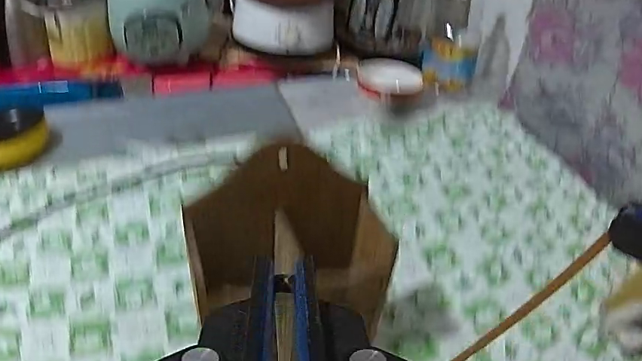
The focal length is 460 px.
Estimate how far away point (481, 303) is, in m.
0.43
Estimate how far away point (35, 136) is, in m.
0.64
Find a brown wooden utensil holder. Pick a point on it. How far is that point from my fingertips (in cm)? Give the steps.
Where the fingertips would meet: pixel (283, 275), depth ≈ 13.1 cm
Brown wooden utensil holder: pixel (327, 213), depth ≈ 35.8 cm
Forward = object depth − fingertip depth = 35.8 − 13.1 = 22.7 cm
Right of the fingertips ≈ 3.4 cm
Down from the fingertips ≈ 1.1 cm
Total distance = √(forward² + right² + down²) = √(22.7² + 3.4² + 1.1²) = 23.0 cm
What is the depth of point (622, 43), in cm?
56.9
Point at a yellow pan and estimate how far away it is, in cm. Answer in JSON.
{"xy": [10, 138], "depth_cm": 62.0}
